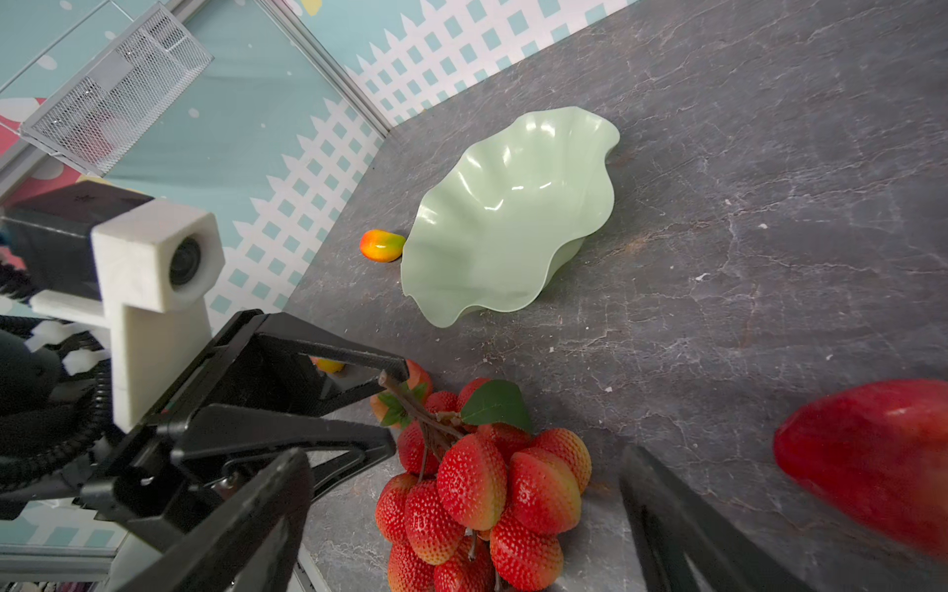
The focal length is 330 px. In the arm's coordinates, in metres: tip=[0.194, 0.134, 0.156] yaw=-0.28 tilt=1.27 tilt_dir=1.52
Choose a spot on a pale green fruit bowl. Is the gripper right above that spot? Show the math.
Pale green fruit bowl: pixel (505, 220)
Where the gripper would land: (621, 530)
Offset right in the picture ≈ -0.040 m
Offset up in the picture ≈ 0.274 m
Picture right, in the arm's axes = (cos(yaw), sin(yaw)) = (cos(-0.28), sin(-0.28)) = (0.961, -0.276)
Picture up, in the arm's axes = (-sin(yaw), cos(yaw)) = (0.276, 0.961)
Move = offset right × picture right + offset up × picture up = -0.040 × (0.961, -0.276) + 0.274 × (0.276, 0.961) = (0.037, 0.274) m
Target = tip + move = (0.194, 0.134) + (0.037, 0.274) = (0.231, 0.408) m
Length of the move = √(0.037² + 0.274²) = 0.276 m
Lined up (within 0.02 m)? 0.276 ≥ 0.02, so no
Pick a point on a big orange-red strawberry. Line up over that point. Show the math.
Big orange-red strawberry: pixel (472, 473)
Where the gripper would land: (621, 530)
Offset right in the picture ≈ -0.040 m
Offset up in the picture ≈ 0.017 m
Picture right, in the arm's axes = (cos(yaw), sin(yaw)) = (cos(-0.28), sin(-0.28)) = (0.961, -0.276)
Picture up, in the arm's axes = (-sin(yaw), cos(yaw)) = (0.276, 0.961)
Move = offset right × picture right + offset up × picture up = -0.040 × (0.961, -0.276) + 0.017 × (0.276, 0.961) = (-0.034, 0.027) m
Target = tip + move = (0.194, 0.134) + (-0.034, 0.027) = (0.160, 0.161) m
Length of the move = √((-0.034)² + 0.027²) = 0.043 m
Lined up to begin with (within 0.02 m)? 0.043 ≥ 0.02, so no
